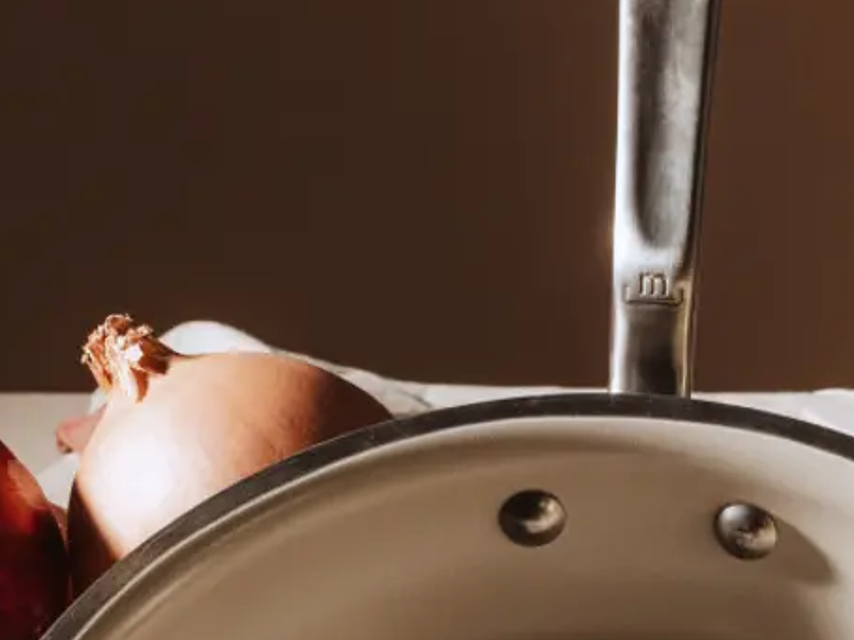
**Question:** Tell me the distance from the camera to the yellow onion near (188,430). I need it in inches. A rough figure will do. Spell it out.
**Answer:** forty-six inches

